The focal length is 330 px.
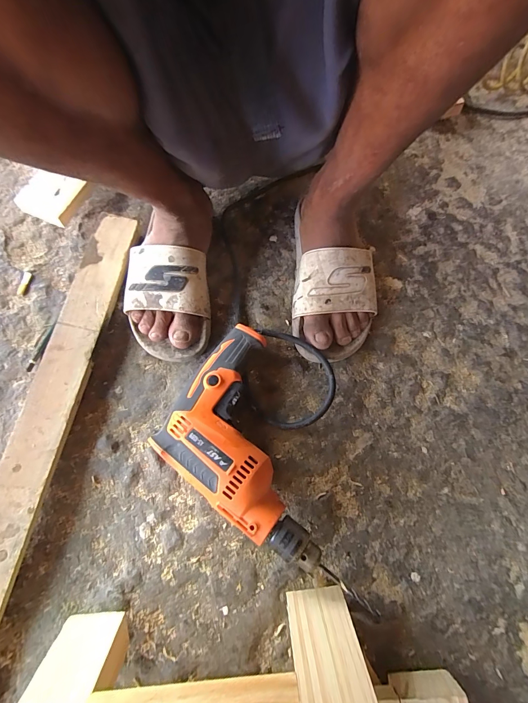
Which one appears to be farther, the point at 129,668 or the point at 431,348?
the point at 431,348

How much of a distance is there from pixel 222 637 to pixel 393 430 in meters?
0.278

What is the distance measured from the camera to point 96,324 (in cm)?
40.5

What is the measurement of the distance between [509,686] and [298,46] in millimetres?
582

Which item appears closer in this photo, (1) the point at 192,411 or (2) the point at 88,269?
(1) the point at 192,411

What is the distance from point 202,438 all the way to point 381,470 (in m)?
0.210

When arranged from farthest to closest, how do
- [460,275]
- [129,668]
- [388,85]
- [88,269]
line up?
[460,275]
[88,269]
[129,668]
[388,85]

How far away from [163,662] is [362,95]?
0.523 meters

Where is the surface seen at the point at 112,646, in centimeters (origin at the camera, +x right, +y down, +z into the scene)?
(-13.0, 25.3, 28.2)

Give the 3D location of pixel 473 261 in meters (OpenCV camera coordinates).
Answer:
(0.302, -0.130, 0.475)

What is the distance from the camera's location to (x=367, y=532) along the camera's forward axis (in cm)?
35.7

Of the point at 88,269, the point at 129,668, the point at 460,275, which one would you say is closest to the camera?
the point at 129,668

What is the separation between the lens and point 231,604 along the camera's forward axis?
329 millimetres

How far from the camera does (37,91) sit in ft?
0.549

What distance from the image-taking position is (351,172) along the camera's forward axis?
32.0 cm

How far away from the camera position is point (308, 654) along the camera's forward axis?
259 mm

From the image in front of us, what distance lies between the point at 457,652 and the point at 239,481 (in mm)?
274

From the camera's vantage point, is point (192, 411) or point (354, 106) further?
point (192, 411)

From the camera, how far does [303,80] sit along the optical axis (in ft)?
0.858

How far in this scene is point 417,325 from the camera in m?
0.443

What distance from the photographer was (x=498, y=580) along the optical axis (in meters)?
0.344

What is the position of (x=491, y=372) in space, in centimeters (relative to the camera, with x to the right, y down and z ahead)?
(29.0, 2.6, 42.0)

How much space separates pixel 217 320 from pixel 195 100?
23.6cm
